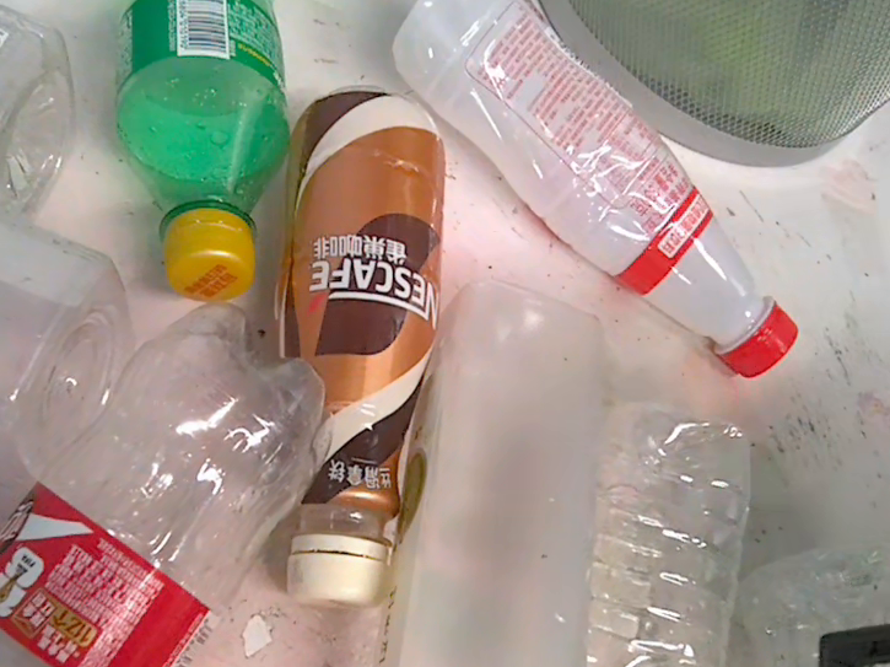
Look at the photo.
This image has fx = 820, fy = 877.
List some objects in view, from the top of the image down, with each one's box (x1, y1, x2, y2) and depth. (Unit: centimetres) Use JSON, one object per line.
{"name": "brown Nescafe bottle", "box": [281, 90, 444, 607], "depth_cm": 26.7}
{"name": "clear bottle yellow cap", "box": [163, 206, 255, 301], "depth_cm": 27.4}
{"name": "clear bottle white cap", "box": [287, 534, 392, 608], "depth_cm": 25.7}

